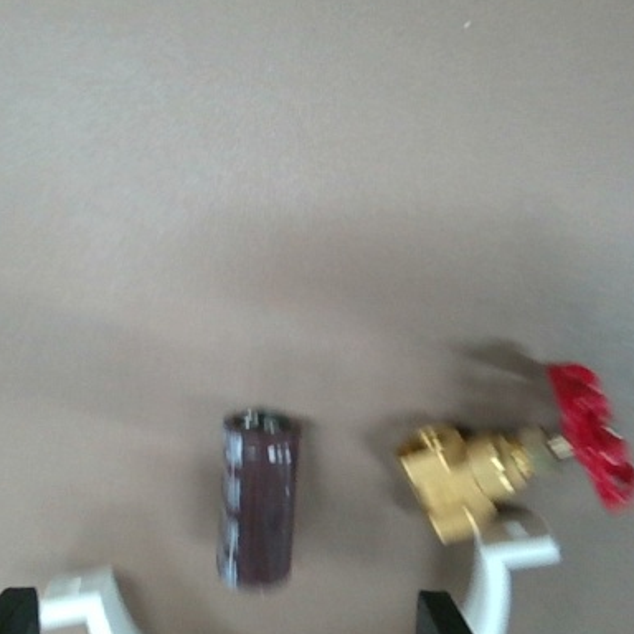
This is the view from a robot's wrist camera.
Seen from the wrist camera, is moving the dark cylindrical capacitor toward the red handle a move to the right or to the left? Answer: right
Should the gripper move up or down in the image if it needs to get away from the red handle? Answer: down
